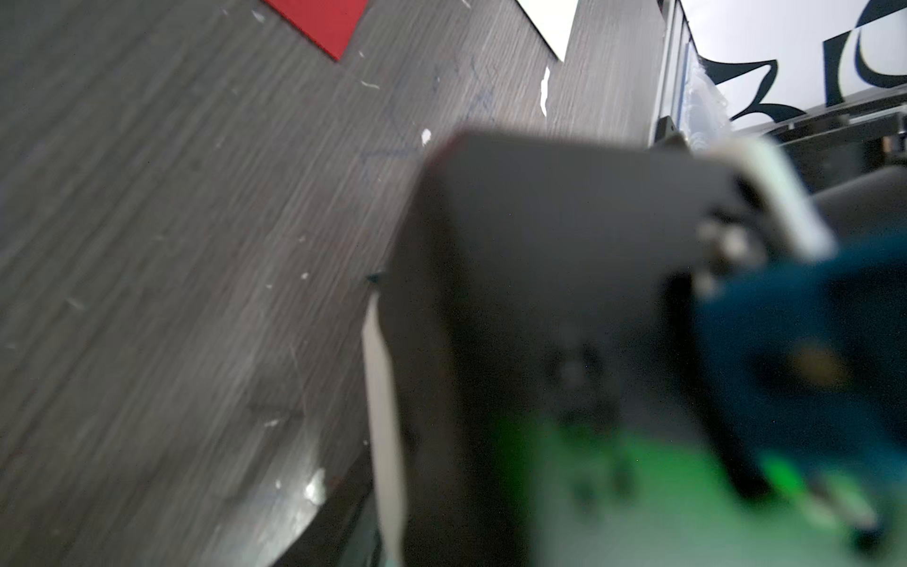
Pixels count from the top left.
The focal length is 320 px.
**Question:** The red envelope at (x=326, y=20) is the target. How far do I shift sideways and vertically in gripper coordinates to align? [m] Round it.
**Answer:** left 0.05 m, up 0.11 m

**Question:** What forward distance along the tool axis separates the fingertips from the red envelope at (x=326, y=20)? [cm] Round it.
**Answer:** 8 cm

